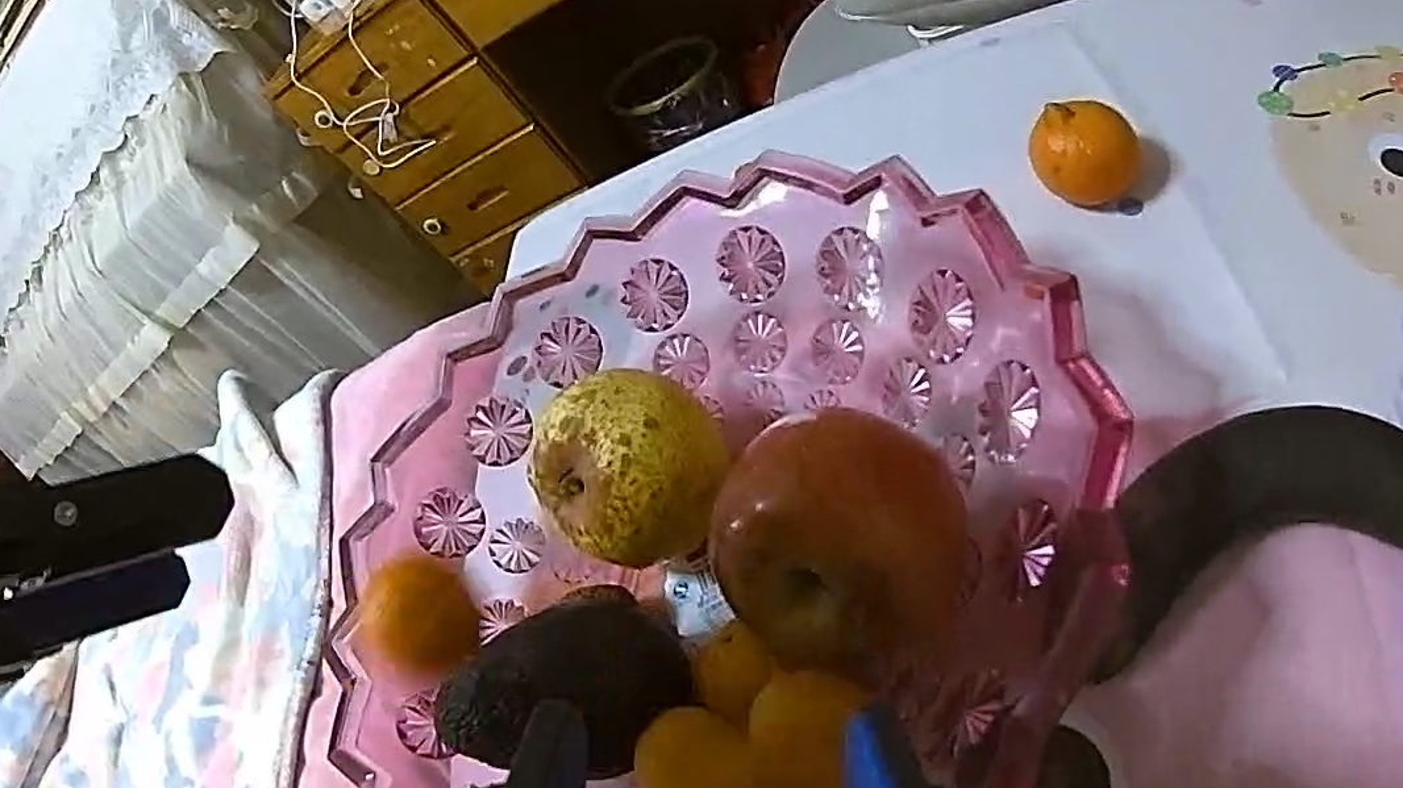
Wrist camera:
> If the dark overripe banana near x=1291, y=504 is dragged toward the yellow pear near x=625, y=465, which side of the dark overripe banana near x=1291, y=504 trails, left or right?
right
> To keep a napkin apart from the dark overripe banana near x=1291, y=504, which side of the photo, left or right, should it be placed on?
left
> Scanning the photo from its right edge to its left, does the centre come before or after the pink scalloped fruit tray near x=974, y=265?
after
